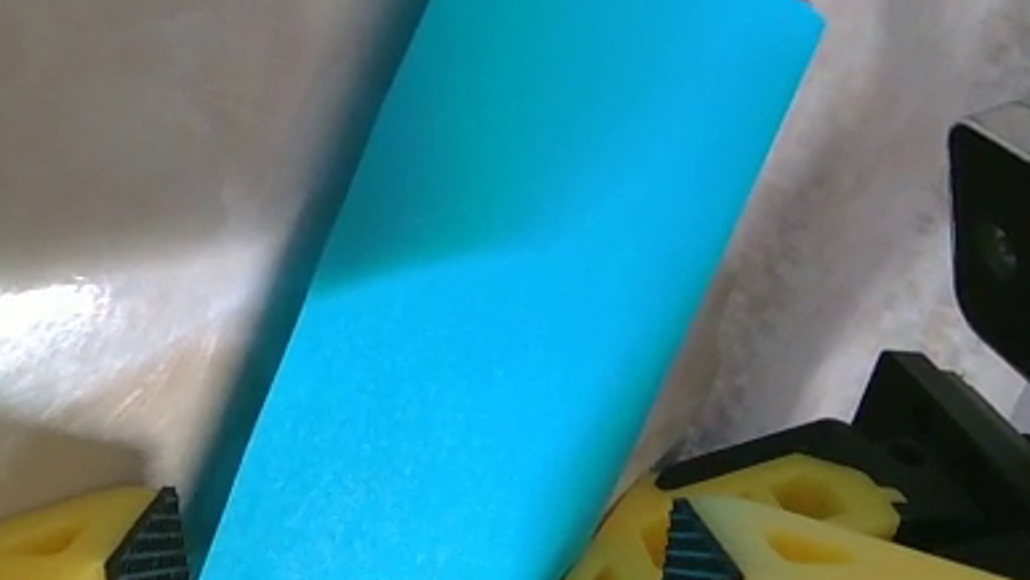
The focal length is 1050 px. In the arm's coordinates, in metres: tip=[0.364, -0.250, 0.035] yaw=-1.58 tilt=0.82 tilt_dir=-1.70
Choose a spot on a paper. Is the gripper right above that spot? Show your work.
Paper: at (589, 97)
Spot straight below the gripper: (299, 444)
Offset right in the image ≈ 0.042 m
Offset up in the image ≈ 0.023 m
Image right, in the arm's axes = (cos(yaw), sin(yaw)) = (cos(-1.58), sin(-1.58)) = (-0.009, -1.000)
Image up, in the arm's axes = (-sin(yaw), cos(yaw)) = (1.000, -0.009)
Move = offset right × image right + offset up × image up = 0.042 × (-0.009, -1.000) + 0.023 × (1.000, -0.009) = (0.023, -0.042) m
New position = tip + move = (0.364, -0.250) + (0.023, -0.042) = (0.387, -0.292) m
Length of the move = √(0.023² + (-0.042)²) = 0.048 m
Lined up (within 0.02 m)? 0.048 ≥ 0.02, so no
